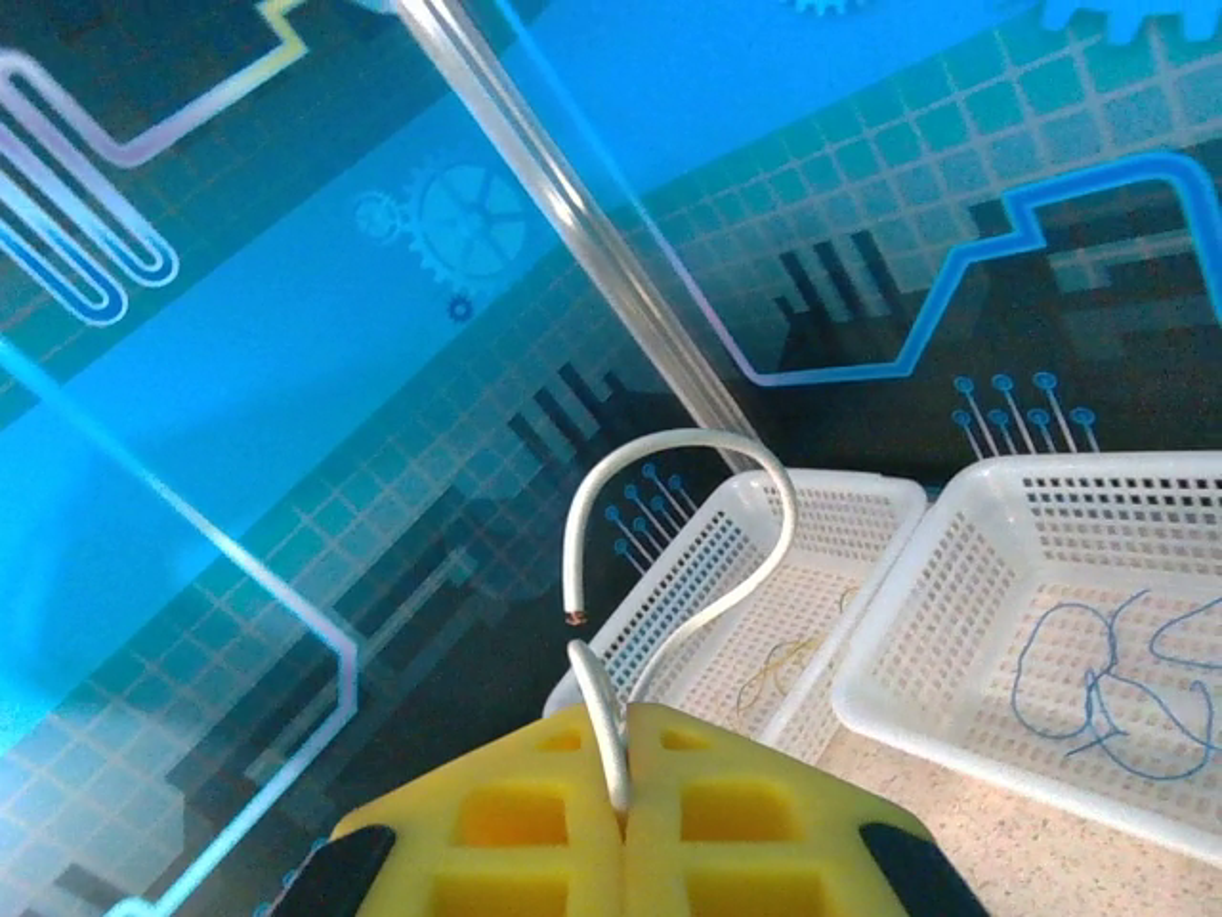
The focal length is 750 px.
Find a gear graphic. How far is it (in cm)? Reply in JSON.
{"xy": [464, 209], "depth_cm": 79.1}
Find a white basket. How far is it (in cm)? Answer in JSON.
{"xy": [1028, 533], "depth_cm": 60.9}
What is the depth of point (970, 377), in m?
0.663
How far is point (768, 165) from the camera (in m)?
0.645
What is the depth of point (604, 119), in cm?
73.5
